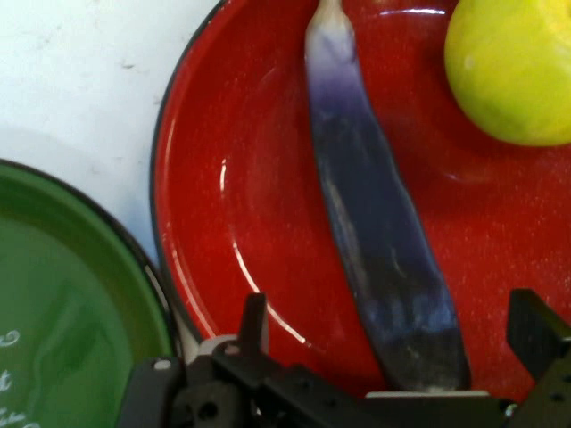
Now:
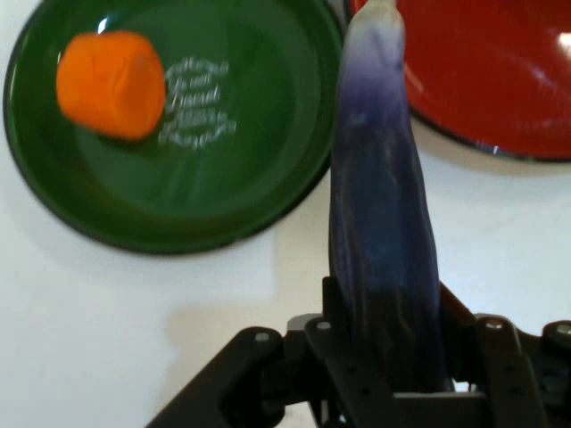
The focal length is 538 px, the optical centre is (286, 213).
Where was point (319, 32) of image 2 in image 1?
[134, 294]
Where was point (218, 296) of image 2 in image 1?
out of view
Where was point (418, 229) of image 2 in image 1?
moved
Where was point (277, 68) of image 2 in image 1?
[90, 334]
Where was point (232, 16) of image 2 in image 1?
[15, 263]
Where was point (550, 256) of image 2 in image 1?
out of view
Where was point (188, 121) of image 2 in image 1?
out of view
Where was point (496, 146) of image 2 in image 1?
out of view
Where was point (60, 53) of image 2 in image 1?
out of view
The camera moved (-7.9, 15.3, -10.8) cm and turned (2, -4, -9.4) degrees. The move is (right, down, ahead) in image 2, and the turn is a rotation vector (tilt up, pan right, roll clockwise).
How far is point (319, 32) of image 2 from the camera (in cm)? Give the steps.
Match in image 1: (134, 294)
Lens distortion: small
Without the rotation = (134, 294) rotated by (-2, 4, 9.4) degrees = (161, 289)
Shift in y = 289 - 32 = 257 px
Pixels from centre = 289 - 213 = 76 px
Depth = (focal length * move down - pixels from centre * move ahead) / shift = (538 * 15.3 - 76 * (-10.8)) / 257 = (8231.4 - (-820.8)) / 257 = 9052.2 / 257 = 35.2 cm
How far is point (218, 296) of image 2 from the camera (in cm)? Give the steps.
Match in image 1: out of view, so can't triangulate
Estimated depth ~ 34.4 cm
